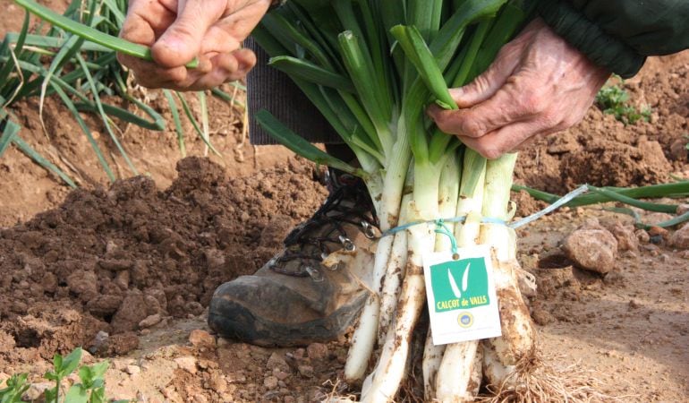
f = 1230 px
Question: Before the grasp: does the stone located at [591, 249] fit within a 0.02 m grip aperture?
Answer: no

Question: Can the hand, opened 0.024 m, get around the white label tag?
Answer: no

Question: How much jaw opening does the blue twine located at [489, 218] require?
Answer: 0.004 m

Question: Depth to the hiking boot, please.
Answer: 1.021 m

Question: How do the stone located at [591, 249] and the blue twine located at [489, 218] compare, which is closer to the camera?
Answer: the blue twine

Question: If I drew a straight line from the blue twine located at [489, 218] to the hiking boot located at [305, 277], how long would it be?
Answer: 0.194 m

